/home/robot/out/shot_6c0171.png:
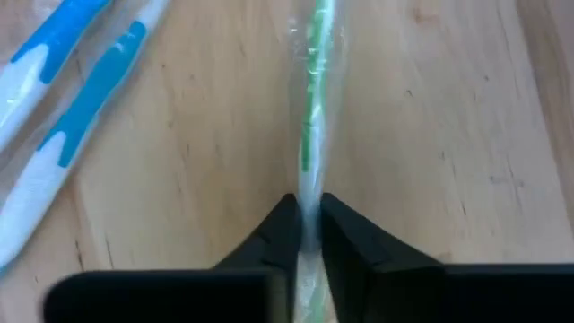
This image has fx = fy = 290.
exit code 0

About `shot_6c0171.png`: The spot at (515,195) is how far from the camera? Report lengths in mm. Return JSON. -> {"answer_mm": 103}
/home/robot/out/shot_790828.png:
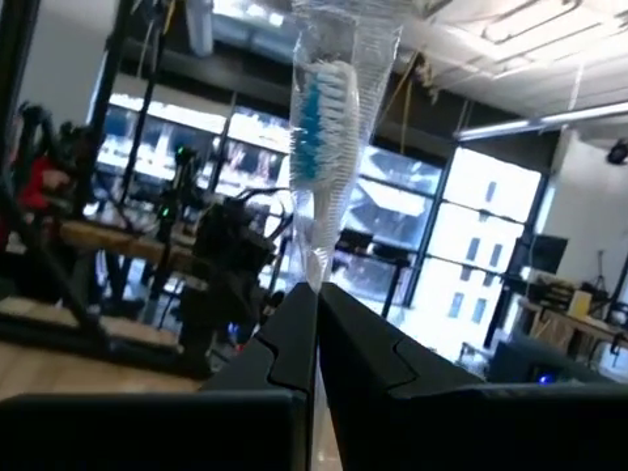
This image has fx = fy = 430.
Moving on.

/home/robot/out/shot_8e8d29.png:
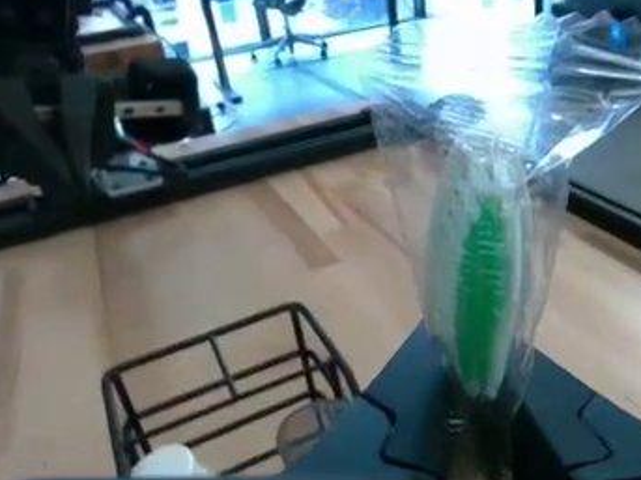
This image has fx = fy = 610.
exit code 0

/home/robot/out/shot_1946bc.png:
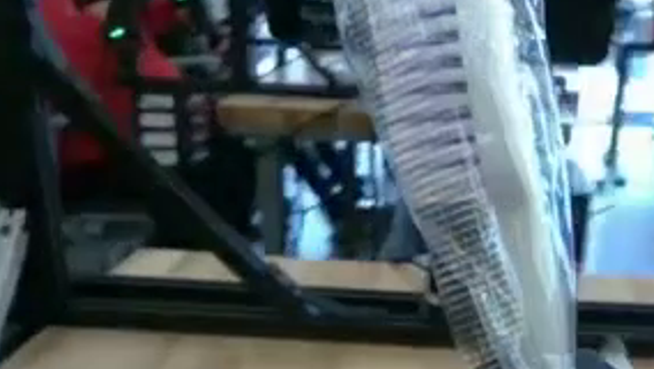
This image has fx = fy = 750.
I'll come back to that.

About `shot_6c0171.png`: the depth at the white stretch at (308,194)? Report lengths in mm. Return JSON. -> {"answer_mm": 103}
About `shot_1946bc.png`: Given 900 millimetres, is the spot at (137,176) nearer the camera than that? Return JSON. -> {"answer": true}
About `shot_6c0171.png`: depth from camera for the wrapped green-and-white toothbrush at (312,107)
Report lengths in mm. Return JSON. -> {"answer_mm": 106}
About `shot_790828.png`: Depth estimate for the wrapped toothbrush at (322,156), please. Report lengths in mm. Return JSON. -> {"answer_mm": 107}
